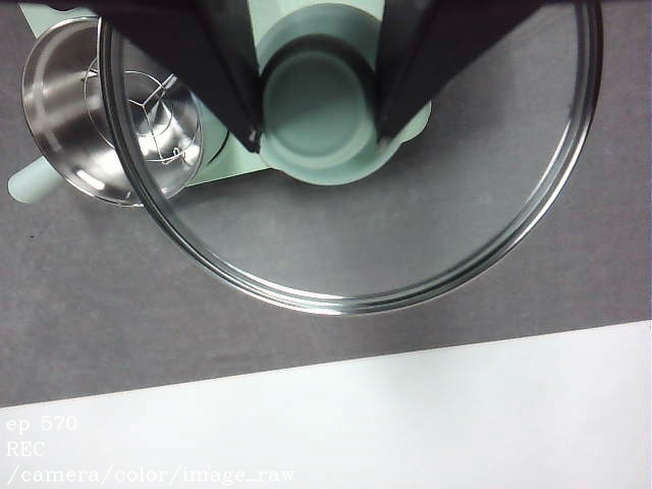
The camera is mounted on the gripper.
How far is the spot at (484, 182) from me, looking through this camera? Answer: 0.515 m.
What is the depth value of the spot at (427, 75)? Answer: 0.085 m.
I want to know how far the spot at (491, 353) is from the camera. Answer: 0.598 m.
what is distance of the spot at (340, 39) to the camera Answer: 0.106 m.
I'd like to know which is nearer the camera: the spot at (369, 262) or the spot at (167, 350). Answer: The spot at (369, 262).
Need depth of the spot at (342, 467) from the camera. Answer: 0.514 m.
